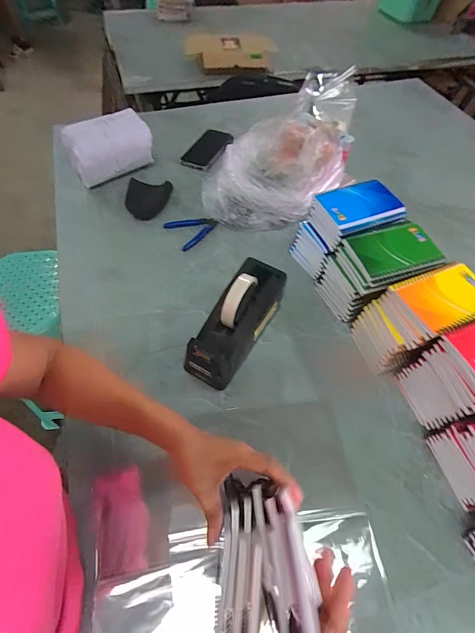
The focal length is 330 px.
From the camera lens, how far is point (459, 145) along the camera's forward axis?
958 mm

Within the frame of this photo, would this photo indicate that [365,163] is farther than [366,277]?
Yes

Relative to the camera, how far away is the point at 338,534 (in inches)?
16.54

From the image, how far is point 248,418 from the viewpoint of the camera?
1.648 feet

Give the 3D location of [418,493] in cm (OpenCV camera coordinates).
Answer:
(24.7, 24.1, 44.9)

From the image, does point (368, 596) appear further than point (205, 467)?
Yes

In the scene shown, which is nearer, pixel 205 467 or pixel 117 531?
pixel 205 467

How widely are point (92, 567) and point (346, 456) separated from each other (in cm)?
35.9

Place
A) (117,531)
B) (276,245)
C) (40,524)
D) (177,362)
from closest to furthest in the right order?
(40,524), (117,531), (177,362), (276,245)

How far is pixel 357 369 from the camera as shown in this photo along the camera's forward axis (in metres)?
0.55

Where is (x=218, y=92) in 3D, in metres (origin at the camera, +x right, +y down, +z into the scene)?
(-0.088, -1.033, 1.520)

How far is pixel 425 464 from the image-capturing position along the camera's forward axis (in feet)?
1.55

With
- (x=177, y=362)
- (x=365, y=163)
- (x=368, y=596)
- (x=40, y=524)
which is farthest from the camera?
(x=365, y=163)

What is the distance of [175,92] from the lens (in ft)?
5.00

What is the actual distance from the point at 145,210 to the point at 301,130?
1.311ft

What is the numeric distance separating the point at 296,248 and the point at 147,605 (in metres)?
0.60

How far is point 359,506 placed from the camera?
0.44 meters

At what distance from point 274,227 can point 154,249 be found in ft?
0.86

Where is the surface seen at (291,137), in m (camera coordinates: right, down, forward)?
(0.127, -0.421, 0.773)

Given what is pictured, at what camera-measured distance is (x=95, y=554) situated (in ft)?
1.36

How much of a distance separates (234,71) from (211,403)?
1551mm

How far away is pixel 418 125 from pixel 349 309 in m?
0.82

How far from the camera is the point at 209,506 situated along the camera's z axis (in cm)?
33.0
